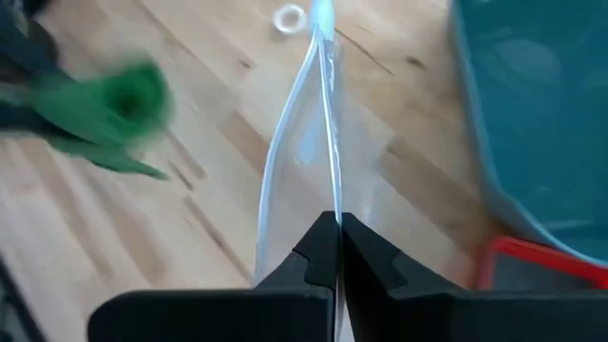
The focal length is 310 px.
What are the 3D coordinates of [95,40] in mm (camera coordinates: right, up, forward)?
(-301, 186, 428)

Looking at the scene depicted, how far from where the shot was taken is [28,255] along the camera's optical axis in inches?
15.21

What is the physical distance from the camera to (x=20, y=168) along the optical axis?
415 mm

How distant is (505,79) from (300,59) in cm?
21.2

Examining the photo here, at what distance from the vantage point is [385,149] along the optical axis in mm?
311

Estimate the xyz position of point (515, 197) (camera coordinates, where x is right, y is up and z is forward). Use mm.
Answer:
(184, -22, 273)

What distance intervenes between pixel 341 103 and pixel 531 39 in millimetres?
193

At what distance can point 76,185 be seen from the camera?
389 mm

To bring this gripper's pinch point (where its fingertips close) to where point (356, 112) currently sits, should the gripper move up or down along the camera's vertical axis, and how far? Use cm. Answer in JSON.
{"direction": "up", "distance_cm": 8.2}

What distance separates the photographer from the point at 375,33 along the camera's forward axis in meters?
0.337

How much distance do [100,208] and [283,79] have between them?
0.900 ft

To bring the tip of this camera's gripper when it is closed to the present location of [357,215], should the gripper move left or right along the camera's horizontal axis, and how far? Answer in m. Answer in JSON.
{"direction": "right", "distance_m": 0.037}

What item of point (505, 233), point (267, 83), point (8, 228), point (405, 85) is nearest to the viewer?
point (505, 233)

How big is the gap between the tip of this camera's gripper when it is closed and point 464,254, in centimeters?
22.0

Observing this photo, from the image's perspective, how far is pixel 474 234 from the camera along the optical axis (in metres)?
0.279

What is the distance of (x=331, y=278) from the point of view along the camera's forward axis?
6.3 centimetres

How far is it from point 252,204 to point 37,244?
294 mm

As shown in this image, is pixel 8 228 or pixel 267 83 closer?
pixel 267 83

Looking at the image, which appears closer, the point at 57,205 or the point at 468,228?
the point at 468,228

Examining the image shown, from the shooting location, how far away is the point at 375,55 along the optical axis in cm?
33.2

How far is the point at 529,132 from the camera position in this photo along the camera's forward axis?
0.924ft

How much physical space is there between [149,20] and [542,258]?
1.698 feet

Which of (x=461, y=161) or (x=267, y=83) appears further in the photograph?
(x=267, y=83)

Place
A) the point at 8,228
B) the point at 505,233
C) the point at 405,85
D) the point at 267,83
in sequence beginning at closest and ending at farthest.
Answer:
the point at 505,233 → the point at 405,85 → the point at 267,83 → the point at 8,228

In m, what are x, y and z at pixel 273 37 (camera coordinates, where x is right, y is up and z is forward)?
(-0.043, 0.161, 0.365)

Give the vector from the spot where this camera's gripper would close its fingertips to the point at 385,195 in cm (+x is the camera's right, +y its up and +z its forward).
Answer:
(6.4, -0.4, 19.4)

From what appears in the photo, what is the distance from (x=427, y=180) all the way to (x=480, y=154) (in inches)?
2.01
